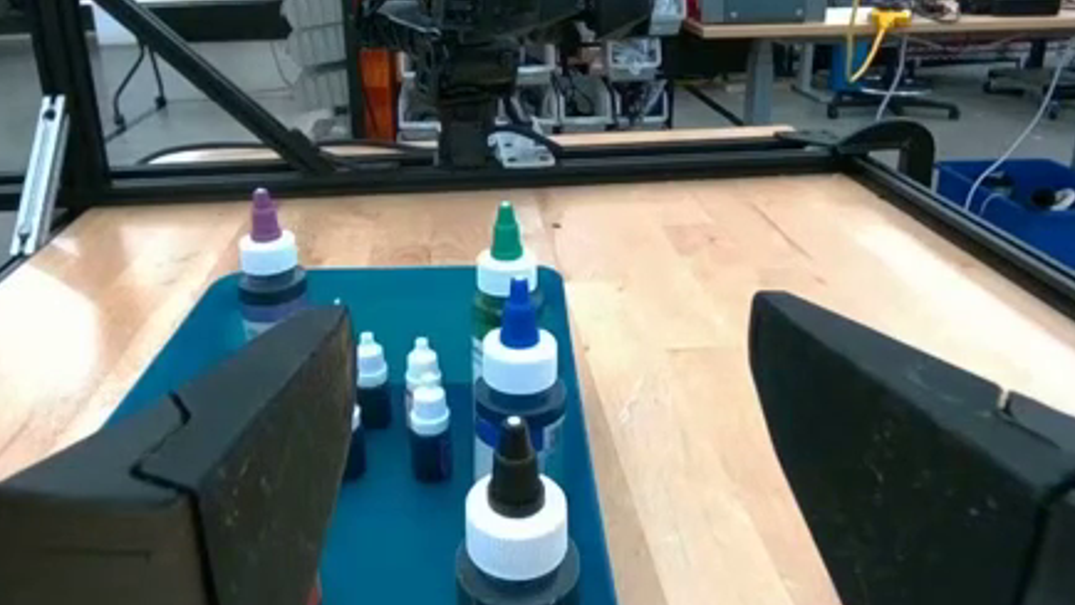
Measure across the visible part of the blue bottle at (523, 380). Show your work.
True size ≈ 2.9 cm
Opposite edges: (479, 380), (561, 380)
Apparent size = 561 - 479 = 82 px
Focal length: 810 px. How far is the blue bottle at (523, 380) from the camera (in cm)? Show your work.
Distance = focal length * true size / apparent size = 810 * 2.9 / 82 = 28.6 cm
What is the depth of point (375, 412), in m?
0.40
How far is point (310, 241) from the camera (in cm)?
66.9
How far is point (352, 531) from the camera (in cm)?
34.4
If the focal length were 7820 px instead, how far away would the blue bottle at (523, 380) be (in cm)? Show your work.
Distance = focal length * true size / apparent size = 7820 * 2.9 / 82 = 276.6 cm
